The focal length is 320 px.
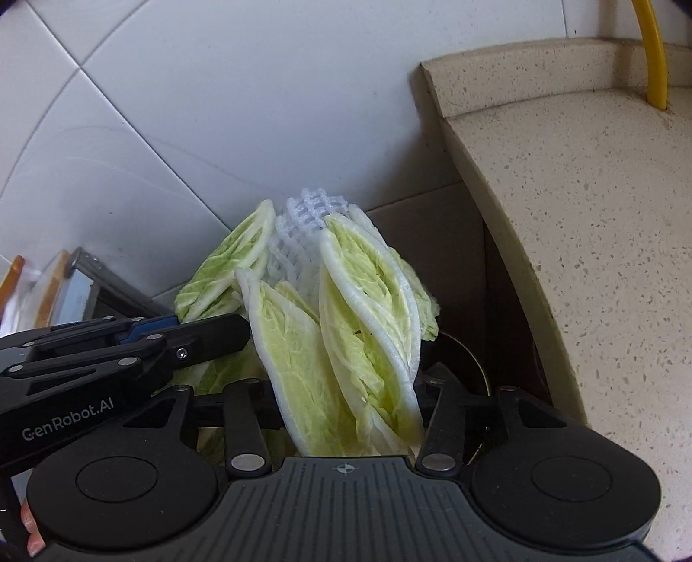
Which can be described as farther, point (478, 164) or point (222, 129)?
point (222, 129)

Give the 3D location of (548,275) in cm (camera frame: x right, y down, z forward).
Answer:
(8.3, -0.7, 11.5)

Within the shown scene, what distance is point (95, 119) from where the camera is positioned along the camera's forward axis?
6.31 inches

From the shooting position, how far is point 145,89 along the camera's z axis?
0.156m

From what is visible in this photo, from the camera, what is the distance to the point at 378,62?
168 mm

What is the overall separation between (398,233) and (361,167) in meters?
0.085

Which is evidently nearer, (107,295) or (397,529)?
(397,529)

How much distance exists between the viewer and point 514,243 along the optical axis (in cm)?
13.2

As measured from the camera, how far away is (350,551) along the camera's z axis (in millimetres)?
36

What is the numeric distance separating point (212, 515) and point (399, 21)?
0.234 meters

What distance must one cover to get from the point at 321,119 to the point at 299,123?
16 mm

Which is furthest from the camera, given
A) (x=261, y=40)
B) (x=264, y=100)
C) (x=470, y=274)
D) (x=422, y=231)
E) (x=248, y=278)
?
(x=470, y=274)

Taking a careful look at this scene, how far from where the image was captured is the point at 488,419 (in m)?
0.078

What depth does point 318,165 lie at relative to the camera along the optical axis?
23.7 cm

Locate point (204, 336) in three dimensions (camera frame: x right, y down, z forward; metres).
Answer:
(-0.058, 0.018, 0.121)

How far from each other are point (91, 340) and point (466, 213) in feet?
1.009

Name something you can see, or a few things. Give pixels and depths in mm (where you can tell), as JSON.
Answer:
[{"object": "white foam fruit net", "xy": [303, 225]}, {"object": "speckled beige countertop", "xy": [584, 216], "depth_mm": 119}]

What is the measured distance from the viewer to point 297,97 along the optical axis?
0.614 feet
